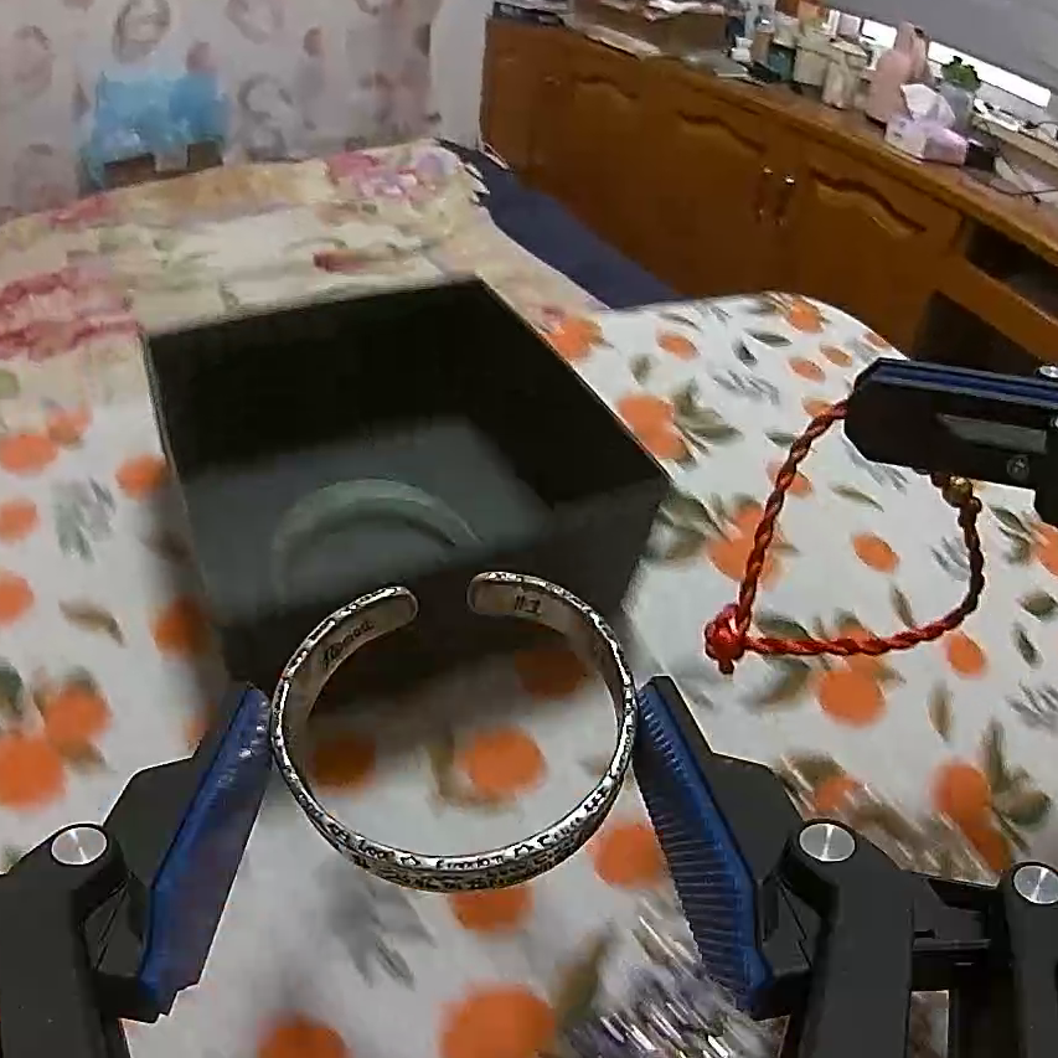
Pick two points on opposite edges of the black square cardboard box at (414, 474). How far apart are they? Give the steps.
Real span ≈ 14.5 cm
Edges: (188, 531), (619, 423)
Span in pixels = √((619 - 188)² + (531 - 423)²) = 444 px
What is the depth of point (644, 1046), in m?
0.143
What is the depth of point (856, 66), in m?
1.304
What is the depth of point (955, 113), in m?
1.116
